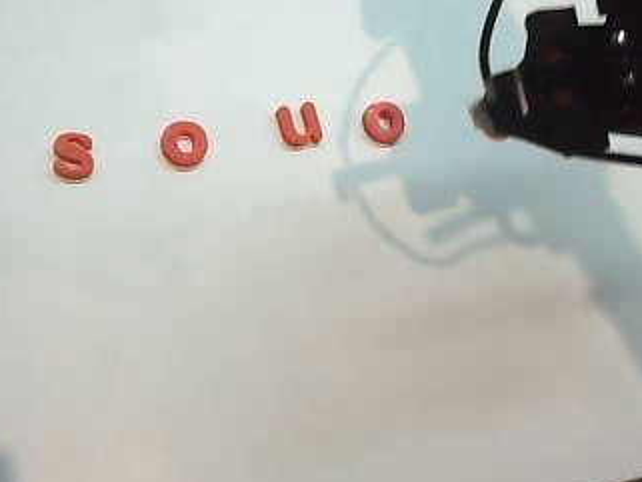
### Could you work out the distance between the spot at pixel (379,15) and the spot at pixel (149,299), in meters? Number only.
0.222

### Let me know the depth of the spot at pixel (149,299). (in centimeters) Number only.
45.1

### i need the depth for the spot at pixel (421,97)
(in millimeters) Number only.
532

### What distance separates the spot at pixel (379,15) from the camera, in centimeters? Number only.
53.9

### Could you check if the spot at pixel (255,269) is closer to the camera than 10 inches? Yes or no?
No.

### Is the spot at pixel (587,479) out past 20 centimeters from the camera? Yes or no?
Yes.

